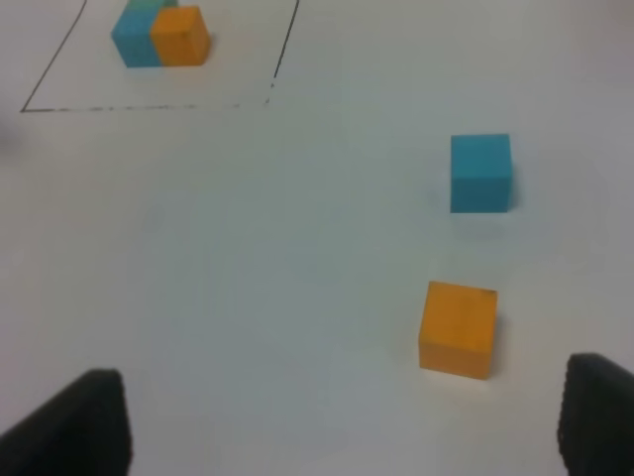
<question>If the image were mistakenly rotated 180 degrees, which side of centre would the orange block @ (457, 334) land on, left or right?</question>
<answer>left</answer>
<question>If this photo were mirrored horizontally, on which side of the gripper would the blue block @ (480, 158) appear, left or right?</question>
<answer>left</answer>
<question>If a waterline drawn on the image rose steadily from its bottom edge, which of the orange block @ (457, 334) or the blue block @ (480, 158) would it reach last?</question>
<answer>the blue block</answer>
